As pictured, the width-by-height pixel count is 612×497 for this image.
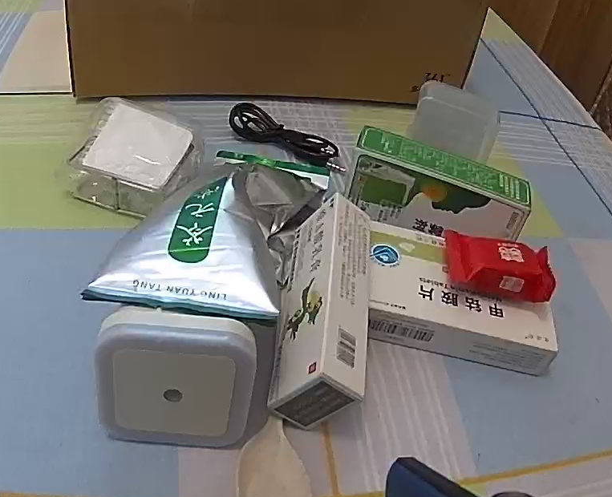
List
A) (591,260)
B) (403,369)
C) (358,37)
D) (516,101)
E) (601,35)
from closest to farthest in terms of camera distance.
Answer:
(403,369), (591,260), (358,37), (516,101), (601,35)

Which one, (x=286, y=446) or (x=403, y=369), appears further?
(x=403, y=369)

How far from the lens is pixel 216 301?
246 millimetres

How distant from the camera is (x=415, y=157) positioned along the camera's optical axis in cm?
36.4

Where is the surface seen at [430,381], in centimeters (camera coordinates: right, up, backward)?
(6.9, -6.9, -31.3)

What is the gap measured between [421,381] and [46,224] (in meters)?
0.240

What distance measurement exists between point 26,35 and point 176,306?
0.427m

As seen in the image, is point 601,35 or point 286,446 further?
point 601,35

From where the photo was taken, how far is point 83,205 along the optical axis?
0.361 metres

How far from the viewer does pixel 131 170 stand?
35.1cm

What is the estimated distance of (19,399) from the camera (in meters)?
0.255

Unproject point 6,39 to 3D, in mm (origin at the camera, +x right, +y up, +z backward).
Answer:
(-283, 215, -510)

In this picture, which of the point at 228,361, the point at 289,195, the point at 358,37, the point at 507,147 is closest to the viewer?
the point at 228,361

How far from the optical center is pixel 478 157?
384 millimetres

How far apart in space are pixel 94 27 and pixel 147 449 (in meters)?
0.312

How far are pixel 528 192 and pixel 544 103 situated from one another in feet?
0.961

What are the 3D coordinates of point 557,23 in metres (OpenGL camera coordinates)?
(0.499, 0.438, -1.032)

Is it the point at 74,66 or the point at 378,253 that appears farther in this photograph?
the point at 74,66

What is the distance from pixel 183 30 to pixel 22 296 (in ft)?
0.784

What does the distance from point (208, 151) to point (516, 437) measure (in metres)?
0.282

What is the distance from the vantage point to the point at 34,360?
27.2cm

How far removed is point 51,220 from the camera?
34.8cm

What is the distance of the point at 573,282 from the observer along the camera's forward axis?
40.0 centimetres
